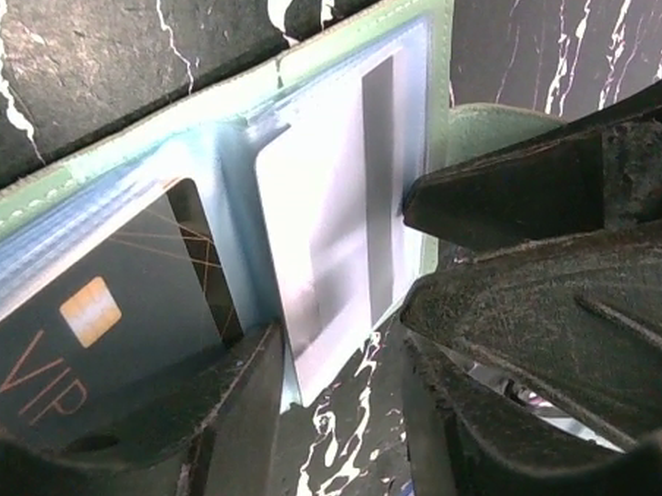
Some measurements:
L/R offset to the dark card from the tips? Left 34 millimetres.
